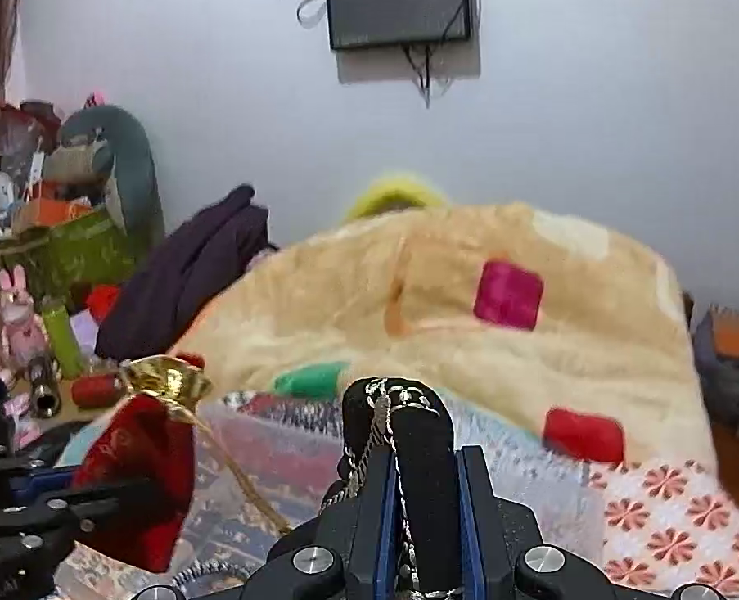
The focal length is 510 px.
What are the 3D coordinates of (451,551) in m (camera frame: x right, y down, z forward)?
(0.017, 0.053, 0.097)

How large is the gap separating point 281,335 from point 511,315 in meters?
0.318

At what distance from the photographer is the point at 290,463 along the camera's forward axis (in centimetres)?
31.9

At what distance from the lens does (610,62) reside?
1.154m

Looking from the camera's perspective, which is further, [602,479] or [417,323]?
[417,323]

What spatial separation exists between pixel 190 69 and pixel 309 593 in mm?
1781

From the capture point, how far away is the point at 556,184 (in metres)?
1.350

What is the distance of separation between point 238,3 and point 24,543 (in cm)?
165.9

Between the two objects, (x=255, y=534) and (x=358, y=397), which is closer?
(x=358, y=397)

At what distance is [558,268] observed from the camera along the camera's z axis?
644 mm

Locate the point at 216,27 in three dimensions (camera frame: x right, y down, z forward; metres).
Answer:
(-0.516, -0.894, 1.436)

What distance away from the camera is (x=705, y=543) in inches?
11.83

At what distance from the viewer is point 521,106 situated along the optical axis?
1287mm

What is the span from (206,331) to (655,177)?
1.228 metres

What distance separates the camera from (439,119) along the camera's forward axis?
1376 mm

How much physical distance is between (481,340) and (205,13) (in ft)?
4.845

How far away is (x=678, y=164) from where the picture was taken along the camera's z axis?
120.2 centimetres

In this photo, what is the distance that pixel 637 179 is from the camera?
49.61 inches

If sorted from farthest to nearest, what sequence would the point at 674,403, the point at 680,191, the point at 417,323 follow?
the point at 680,191 > the point at 417,323 > the point at 674,403

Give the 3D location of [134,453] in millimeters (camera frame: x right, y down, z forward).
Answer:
(-94, 58, 177)

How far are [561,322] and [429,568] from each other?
572 mm

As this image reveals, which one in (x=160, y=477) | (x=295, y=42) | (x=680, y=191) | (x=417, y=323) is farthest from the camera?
(x=295, y=42)

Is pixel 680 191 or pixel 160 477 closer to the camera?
pixel 160 477
